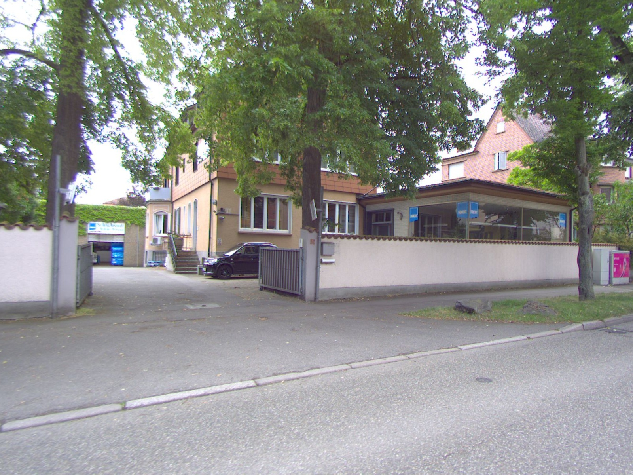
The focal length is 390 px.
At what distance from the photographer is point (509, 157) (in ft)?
84.6

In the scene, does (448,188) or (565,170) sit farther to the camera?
(448,188)

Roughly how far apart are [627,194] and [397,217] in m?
13.3

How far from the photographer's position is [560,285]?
15088 mm

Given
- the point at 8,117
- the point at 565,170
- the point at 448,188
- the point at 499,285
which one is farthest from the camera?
the point at 448,188

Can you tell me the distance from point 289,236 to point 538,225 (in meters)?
13.4

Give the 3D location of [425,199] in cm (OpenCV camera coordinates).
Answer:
(532, -180, 1895)

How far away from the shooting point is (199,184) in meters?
21.5

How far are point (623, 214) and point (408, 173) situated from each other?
17979 mm

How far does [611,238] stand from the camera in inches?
771

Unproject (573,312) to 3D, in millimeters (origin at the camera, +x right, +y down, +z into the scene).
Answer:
(5757, 1617, 8574)

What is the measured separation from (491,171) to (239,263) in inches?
959

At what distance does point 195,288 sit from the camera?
11.7 m

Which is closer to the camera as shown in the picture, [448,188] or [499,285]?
[499,285]

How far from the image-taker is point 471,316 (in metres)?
8.59

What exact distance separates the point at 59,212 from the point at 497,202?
17.8 meters

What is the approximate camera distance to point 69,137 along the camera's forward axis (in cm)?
896

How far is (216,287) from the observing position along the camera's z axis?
12.3 metres

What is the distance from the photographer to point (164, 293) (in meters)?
10.6

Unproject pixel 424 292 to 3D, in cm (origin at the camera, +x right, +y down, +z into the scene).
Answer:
(340, 166, 1223)

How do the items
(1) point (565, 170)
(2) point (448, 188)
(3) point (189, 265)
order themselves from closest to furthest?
(1) point (565, 170) < (2) point (448, 188) < (3) point (189, 265)

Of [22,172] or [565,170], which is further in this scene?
[22,172]

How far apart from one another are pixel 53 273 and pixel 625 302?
13.3m
